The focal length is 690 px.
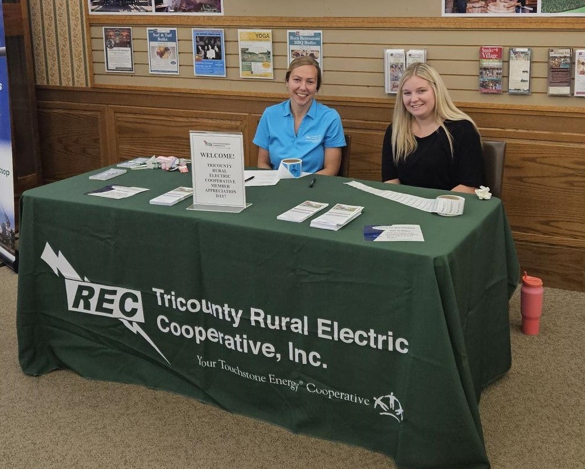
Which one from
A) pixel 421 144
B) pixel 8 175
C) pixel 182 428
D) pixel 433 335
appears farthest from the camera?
pixel 8 175

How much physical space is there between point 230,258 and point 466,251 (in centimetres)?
82

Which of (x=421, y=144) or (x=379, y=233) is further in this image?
(x=421, y=144)

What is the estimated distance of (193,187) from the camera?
8.55 feet

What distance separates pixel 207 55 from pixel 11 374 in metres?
2.32

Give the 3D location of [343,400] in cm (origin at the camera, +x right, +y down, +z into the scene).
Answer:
(18, 58, 241)

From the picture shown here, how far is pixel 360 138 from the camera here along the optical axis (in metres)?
4.16

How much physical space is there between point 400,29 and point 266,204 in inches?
66.8

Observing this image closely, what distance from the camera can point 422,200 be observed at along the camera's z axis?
267cm

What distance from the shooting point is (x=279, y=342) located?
2.49m

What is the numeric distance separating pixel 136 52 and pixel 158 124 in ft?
1.62

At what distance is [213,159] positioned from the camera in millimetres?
2570

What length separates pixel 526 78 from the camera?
3641 millimetres

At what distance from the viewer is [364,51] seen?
13.0 ft

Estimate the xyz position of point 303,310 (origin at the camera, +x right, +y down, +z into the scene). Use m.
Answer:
(0.04, 0.26, 2.39)

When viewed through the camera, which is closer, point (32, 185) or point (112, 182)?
point (112, 182)

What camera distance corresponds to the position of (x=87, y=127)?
498 cm

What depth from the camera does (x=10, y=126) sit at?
13.8 ft

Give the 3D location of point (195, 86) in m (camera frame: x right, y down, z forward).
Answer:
(-0.63, -0.97, 4.54)

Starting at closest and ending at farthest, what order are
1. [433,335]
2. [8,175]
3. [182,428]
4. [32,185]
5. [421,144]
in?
[433,335] < [182,428] < [421,144] < [8,175] < [32,185]

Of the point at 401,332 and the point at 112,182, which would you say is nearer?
the point at 401,332

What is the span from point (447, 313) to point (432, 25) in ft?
7.02

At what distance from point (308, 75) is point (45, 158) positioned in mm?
2608
